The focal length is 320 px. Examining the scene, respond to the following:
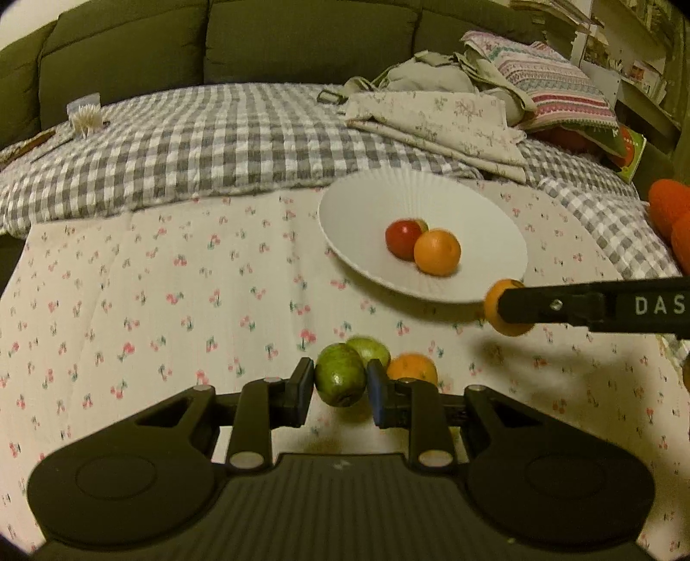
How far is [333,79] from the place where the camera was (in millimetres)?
710

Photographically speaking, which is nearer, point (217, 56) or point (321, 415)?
point (321, 415)

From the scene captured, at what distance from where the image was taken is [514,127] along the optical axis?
53.9 centimetres

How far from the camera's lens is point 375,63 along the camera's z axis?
695mm

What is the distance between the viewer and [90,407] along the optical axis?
179 mm

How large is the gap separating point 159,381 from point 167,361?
0.71 inches

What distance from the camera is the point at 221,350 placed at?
9.09 inches

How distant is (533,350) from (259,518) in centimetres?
27.9

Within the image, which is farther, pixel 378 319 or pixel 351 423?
pixel 378 319

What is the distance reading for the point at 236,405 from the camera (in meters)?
0.09

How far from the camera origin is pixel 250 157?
368 mm

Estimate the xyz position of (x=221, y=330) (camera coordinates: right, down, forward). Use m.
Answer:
(-0.095, 0.032, 0.243)

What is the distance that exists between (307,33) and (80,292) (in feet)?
2.61

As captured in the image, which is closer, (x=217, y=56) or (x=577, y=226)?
(x=577, y=226)

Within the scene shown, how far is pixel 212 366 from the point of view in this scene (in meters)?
0.22

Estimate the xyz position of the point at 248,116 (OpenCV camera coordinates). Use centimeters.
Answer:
(-13.7, -25.8, 41.3)

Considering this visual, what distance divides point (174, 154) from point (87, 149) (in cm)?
17.1
